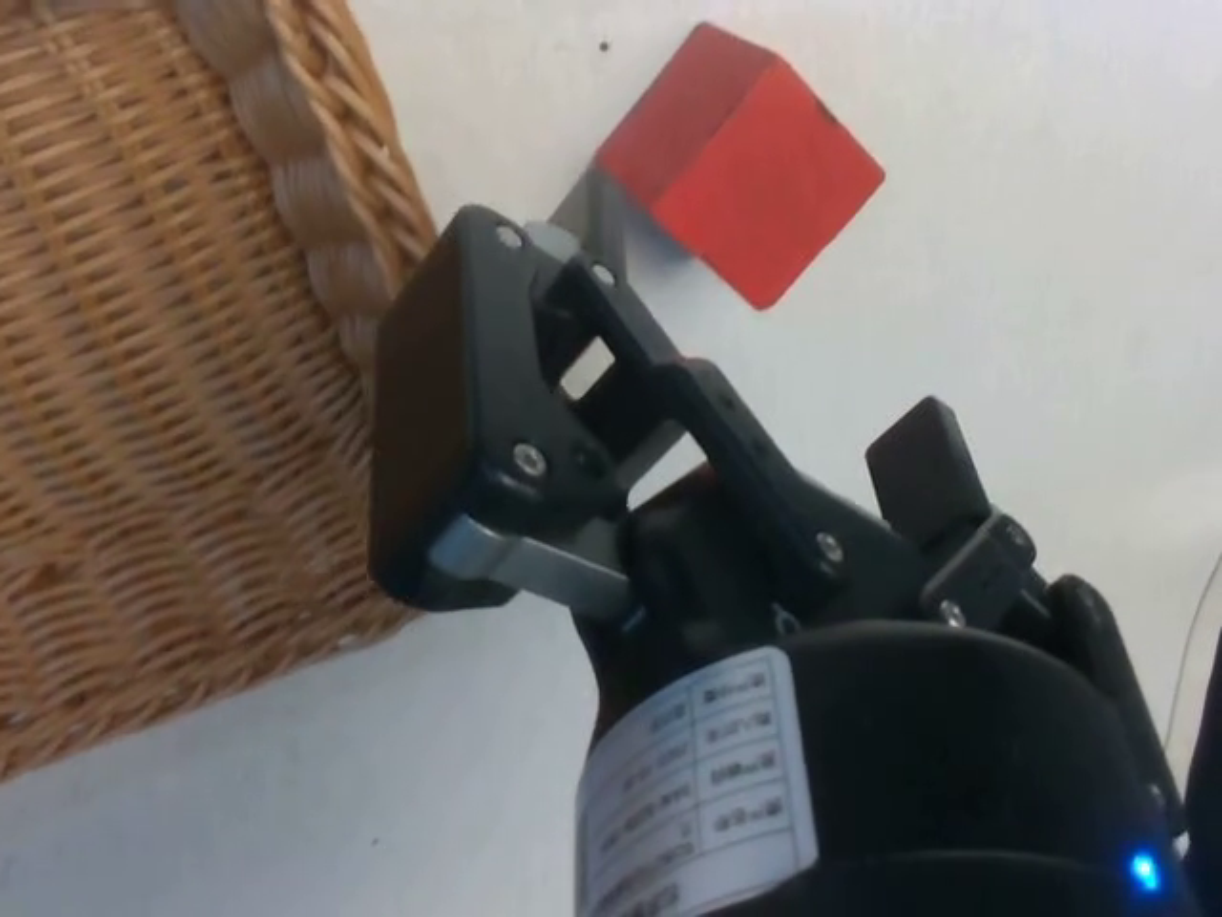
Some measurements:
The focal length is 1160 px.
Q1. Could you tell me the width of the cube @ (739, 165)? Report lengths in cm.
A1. 6.6 centimetres

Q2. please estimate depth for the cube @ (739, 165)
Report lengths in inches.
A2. 11.8 inches

